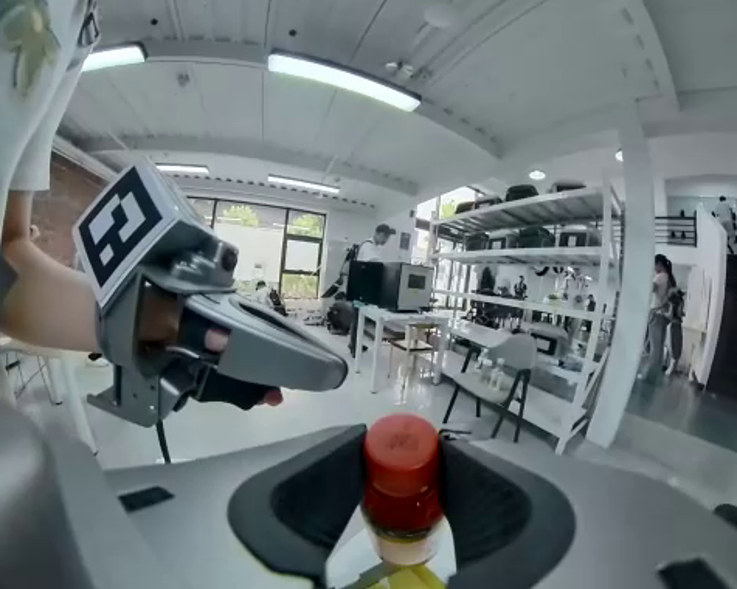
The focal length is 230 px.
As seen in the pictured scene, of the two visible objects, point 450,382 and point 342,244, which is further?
point 342,244

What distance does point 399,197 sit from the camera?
4.985 m

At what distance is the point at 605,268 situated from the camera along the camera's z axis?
101.1 cm

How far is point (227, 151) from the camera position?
302.6cm

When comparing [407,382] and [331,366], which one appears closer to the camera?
[331,366]

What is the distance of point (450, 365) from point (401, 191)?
125.34 inches

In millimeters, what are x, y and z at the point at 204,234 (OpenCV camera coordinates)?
(-114, -42, 147)

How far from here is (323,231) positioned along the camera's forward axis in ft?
18.615

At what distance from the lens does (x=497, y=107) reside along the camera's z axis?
1.754 m

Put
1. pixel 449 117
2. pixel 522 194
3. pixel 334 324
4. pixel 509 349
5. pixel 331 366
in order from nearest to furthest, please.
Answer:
pixel 331 366, pixel 509 349, pixel 522 194, pixel 449 117, pixel 334 324

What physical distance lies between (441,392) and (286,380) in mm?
2398

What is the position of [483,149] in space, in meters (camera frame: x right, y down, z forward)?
(1.260, -1.695, 2.272)

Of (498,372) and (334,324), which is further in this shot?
(334,324)

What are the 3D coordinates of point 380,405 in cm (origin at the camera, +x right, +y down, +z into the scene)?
(9.4, 98.3, 194.3)

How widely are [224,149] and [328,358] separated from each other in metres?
4.210

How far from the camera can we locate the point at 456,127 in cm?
210.8

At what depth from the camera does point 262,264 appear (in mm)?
5278

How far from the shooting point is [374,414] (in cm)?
179.4

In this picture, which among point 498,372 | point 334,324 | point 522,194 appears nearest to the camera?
point 498,372

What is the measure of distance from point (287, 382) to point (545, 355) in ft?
6.535

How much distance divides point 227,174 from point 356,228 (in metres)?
3.111

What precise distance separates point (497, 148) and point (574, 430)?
9.988ft

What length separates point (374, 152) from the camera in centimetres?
320.0
